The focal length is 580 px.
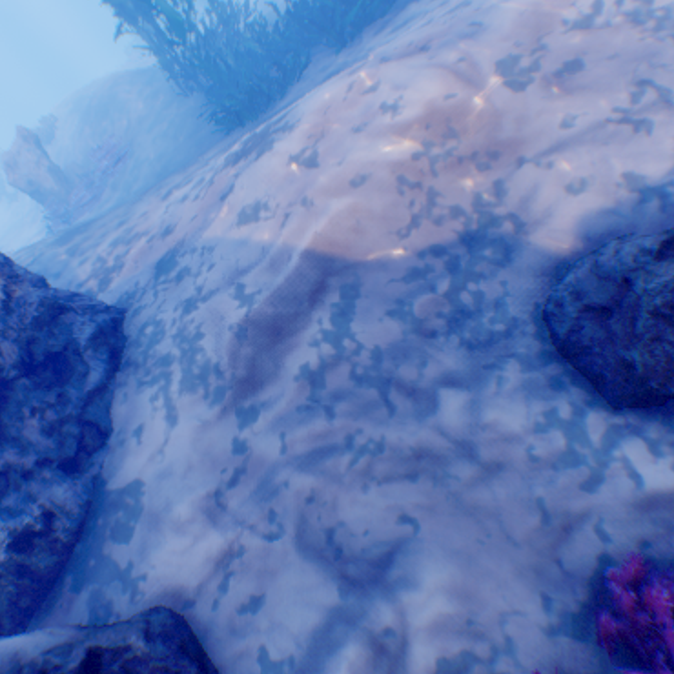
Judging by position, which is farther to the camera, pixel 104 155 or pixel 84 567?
pixel 104 155

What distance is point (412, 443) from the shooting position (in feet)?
15.8

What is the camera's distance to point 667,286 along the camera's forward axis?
3975mm

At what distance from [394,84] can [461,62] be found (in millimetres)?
712

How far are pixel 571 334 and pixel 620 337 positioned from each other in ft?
1.41

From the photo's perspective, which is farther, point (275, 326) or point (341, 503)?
point (275, 326)

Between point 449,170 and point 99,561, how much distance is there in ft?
16.1

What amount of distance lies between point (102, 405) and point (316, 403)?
242 centimetres

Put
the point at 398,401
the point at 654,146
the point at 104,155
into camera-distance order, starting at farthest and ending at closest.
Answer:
1. the point at 104,155
2. the point at 654,146
3. the point at 398,401

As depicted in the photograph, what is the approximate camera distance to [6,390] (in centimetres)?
571

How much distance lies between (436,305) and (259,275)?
1.83m

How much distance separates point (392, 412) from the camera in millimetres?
4973

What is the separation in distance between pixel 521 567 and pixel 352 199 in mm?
3629

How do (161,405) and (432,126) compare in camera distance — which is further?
(432,126)

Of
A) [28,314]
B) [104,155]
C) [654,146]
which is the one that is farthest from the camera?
[104,155]

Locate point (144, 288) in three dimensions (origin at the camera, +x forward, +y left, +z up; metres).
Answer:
(7.00, 2.43, 0.61)

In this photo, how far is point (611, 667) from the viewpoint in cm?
390

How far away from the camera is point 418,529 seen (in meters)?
4.50

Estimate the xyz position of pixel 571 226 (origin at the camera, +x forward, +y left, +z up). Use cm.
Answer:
(540, -197, 97)

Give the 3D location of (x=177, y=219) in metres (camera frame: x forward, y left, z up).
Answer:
(7.72, 2.22, 1.62)

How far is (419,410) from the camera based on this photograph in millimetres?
4940

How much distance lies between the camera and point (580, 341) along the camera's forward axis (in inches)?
189

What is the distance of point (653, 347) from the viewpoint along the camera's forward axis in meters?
4.18
